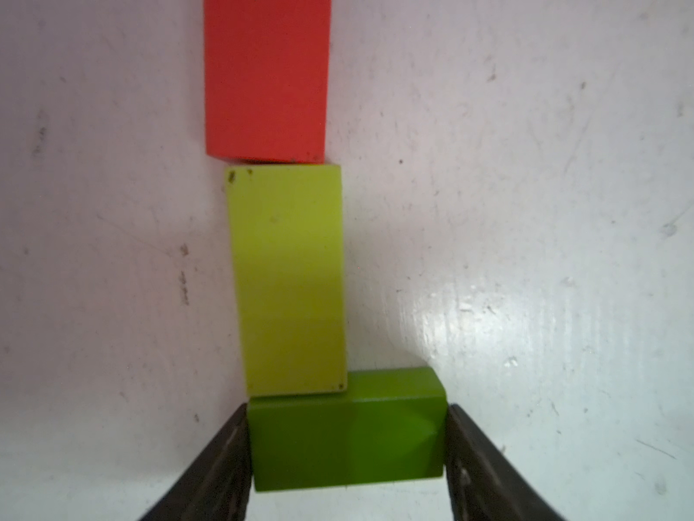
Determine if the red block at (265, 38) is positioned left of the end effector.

yes

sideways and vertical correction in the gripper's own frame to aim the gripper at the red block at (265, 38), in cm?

1.9 cm left, then 10.0 cm up

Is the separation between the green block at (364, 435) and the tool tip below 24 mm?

yes

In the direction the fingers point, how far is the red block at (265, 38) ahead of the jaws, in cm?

1.9 cm

